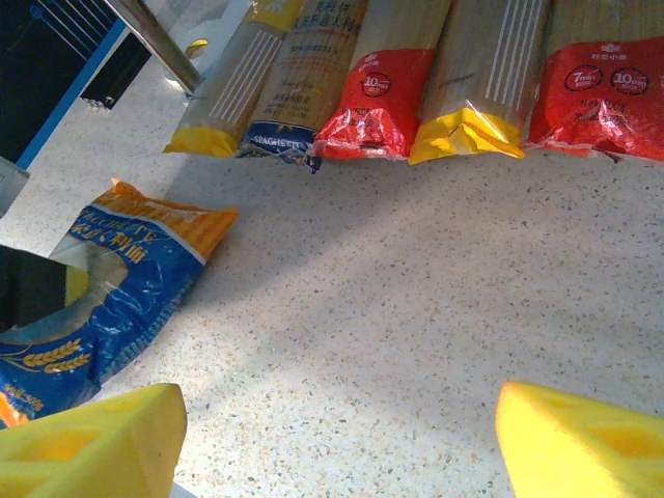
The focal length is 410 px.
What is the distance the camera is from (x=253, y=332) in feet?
1.204

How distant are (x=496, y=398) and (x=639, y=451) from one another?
22.9 centimetres

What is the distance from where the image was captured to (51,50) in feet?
2.233

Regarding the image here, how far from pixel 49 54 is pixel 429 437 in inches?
32.35

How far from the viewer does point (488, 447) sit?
0.879ft

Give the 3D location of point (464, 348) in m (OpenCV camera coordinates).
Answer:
(0.097, 0.070, 0.300)

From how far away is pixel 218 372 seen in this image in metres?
0.362

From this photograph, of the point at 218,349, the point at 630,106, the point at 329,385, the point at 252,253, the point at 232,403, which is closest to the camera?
the point at 630,106

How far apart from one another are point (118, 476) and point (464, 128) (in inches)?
10.93

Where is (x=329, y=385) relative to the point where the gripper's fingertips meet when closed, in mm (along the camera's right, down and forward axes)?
(-5, 71, 230)

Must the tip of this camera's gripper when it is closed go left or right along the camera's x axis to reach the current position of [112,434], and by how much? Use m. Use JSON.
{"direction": "left", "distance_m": 0.038}

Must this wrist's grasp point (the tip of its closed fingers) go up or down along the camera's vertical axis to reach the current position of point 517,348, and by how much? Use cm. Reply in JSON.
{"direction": "down", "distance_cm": 3.3}

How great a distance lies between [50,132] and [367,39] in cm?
61.1

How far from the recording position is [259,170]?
450 mm

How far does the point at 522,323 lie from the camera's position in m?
0.293

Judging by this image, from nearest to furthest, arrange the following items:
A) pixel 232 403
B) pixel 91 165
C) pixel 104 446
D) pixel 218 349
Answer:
pixel 104 446, pixel 232 403, pixel 218 349, pixel 91 165

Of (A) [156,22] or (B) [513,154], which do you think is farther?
(A) [156,22]

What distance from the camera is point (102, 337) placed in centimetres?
33.8

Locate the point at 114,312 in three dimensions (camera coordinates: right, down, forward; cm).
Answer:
(-18.7, 5.1, 34.5)

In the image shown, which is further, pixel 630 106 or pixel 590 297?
pixel 590 297

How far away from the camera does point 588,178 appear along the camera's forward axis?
0.320 meters

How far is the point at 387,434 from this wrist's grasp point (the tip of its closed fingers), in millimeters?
225

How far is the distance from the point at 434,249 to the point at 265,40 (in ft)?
0.827

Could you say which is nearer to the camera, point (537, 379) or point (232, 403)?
point (537, 379)

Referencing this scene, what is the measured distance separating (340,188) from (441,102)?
14.2cm

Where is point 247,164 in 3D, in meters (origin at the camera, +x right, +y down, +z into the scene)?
(-0.098, -0.101, 0.460)

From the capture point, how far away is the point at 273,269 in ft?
1.272
